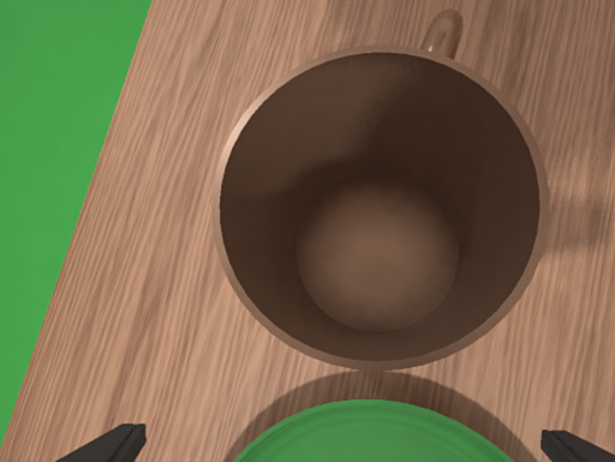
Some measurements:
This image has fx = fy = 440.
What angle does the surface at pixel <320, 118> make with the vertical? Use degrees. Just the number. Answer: 1
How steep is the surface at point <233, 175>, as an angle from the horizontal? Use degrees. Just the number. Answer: 89
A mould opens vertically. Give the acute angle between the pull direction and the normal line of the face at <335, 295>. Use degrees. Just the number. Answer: 0
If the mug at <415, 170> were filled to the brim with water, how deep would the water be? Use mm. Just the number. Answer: 105
